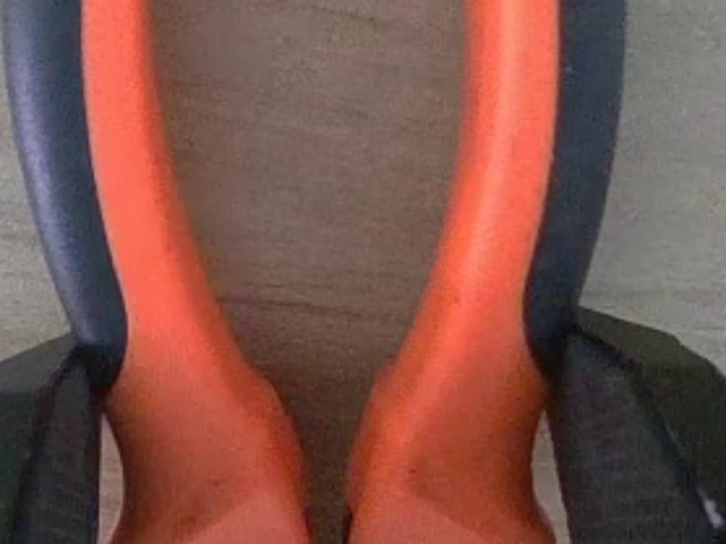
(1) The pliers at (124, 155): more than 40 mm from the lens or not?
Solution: Yes.
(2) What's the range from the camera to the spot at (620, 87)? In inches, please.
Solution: 3.5 in.
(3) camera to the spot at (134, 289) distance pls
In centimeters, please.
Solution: 8.6 cm.
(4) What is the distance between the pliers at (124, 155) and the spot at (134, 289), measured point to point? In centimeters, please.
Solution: 1.1 cm.
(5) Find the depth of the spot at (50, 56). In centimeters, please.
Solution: 8.3 cm.
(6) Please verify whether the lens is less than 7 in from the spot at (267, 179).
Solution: Yes.
